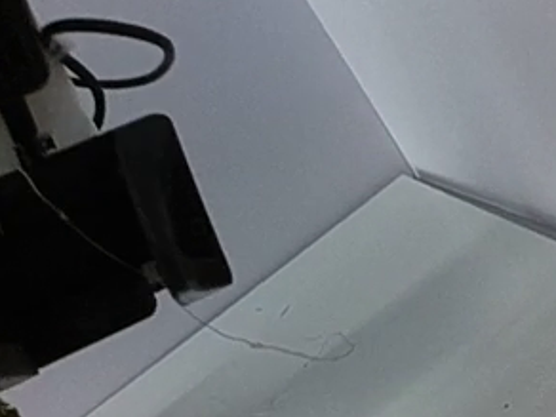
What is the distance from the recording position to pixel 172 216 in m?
0.215

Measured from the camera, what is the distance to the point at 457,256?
52.7cm

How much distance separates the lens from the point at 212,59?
2.182 ft

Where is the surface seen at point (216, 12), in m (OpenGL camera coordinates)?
(-0.067, 0.200, -0.654)

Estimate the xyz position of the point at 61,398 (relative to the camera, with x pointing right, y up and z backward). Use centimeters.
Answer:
(-24.8, -21.4, -70.0)

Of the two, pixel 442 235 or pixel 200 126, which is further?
pixel 200 126

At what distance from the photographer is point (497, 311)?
1.448 feet

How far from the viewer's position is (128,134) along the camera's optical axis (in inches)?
8.38

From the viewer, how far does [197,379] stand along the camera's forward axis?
62.6 centimetres

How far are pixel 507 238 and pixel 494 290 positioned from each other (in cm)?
5.7

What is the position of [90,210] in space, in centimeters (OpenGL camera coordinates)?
(-6.6, -0.1, -22.4)

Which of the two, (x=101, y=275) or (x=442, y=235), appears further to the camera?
(x=442, y=235)

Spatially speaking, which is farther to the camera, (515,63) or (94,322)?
(515,63)

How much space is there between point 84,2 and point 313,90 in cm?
25.9

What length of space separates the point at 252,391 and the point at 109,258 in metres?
0.354

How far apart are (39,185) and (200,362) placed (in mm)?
464

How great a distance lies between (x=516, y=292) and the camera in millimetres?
444

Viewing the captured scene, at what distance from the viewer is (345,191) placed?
0.733 metres

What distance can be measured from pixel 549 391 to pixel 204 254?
24.1 cm

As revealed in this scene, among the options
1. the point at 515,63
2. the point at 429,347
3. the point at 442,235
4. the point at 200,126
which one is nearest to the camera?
the point at 515,63

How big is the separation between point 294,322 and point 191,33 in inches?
12.07

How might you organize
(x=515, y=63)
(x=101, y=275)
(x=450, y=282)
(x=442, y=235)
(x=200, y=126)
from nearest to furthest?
1. (x=101, y=275)
2. (x=515, y=63)
3. (x=450, y=282)
4. (x=442, y=235)
5. (x=200, y=126)

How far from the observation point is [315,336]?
565 mm
